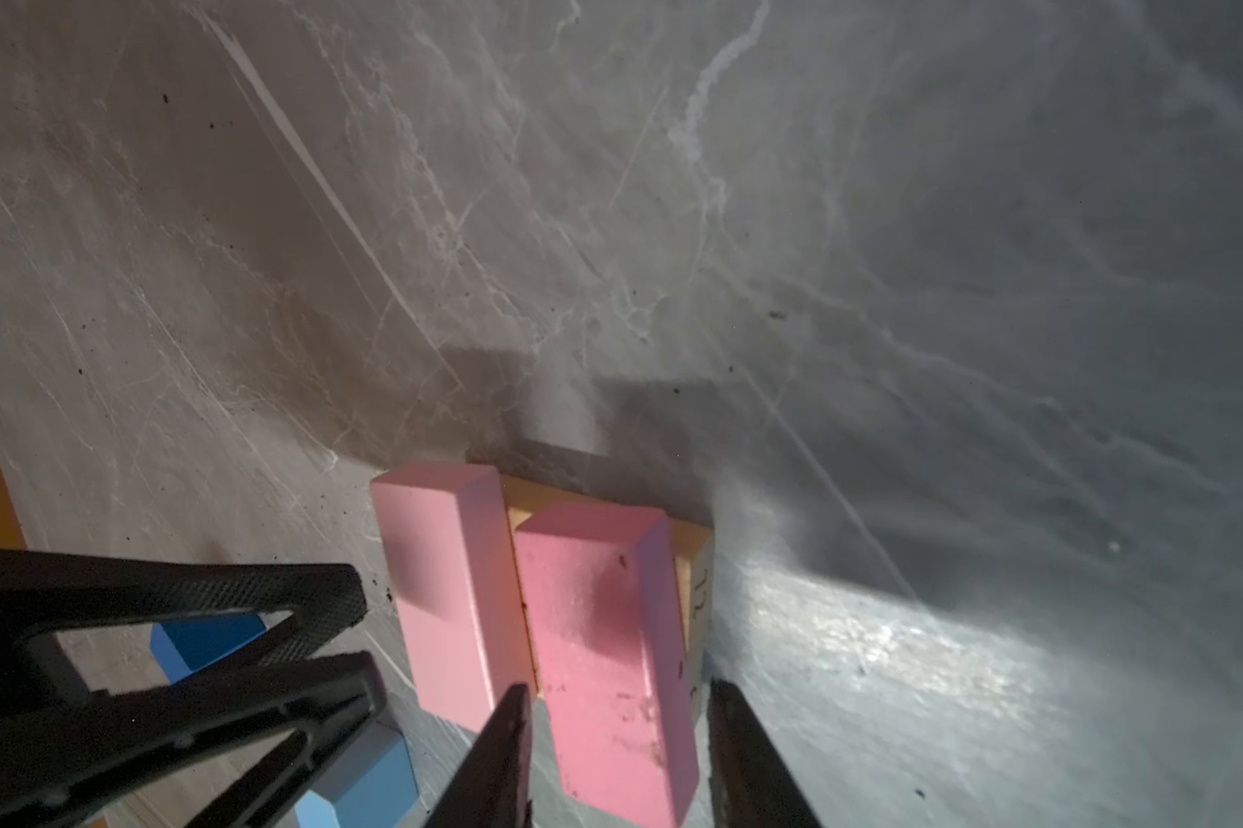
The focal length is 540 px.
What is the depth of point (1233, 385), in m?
0.074
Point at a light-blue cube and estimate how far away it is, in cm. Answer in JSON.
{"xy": [361, 799], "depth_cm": 19.1}
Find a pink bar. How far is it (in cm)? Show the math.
Location: (594, 551)
Edge pixels: (587, 503), (629, 820)
Span in pixels = √((629 - 587)² + (820 - 503)²) = 320 px
Real span ≈ 6.3 cm
Depth = focal length · real span / span in pixels = 540 · 6.3 / 320 = 10.6 cm
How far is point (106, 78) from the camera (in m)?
0.199
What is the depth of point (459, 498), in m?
0.115
